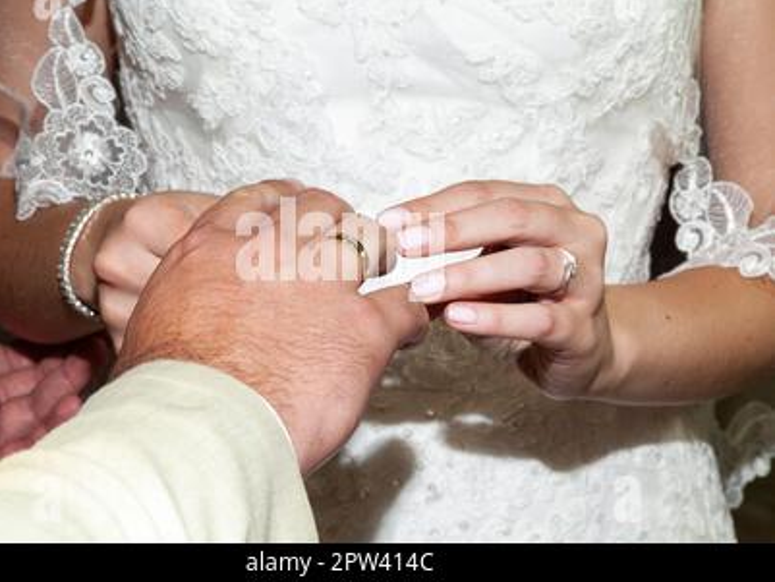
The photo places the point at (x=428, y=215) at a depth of 900 mm.
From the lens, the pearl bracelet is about 1039 mm away.
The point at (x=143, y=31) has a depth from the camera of 1064 mm.
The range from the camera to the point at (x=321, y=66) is 1034 mm.
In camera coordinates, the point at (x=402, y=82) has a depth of 1032 mm.
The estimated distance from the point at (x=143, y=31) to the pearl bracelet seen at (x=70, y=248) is 115 mm.
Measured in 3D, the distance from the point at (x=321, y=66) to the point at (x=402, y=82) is 40 mm.
